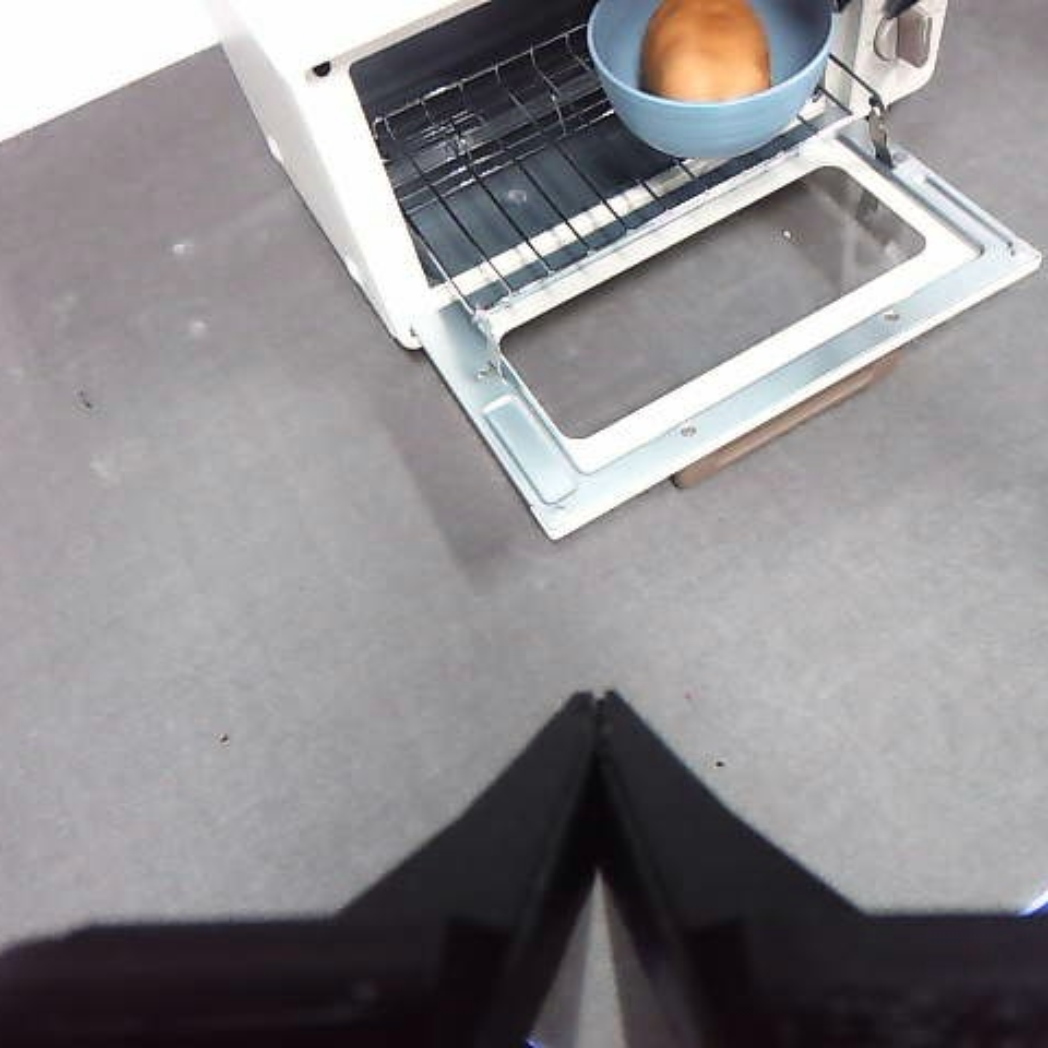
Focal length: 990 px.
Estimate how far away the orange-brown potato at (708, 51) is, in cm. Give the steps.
Physical size ≈ 6.2 cm
Opposite edges: (645, 51), (767, 51)
Size in pixels = 767 - 645 = 122 px
Depth = focal length * physical size / size in pixels = 990 * 6.2 / 122 = 50.3 cm
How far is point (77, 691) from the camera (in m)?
0.494
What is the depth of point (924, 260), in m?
0.515
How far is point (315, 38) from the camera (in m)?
0.398
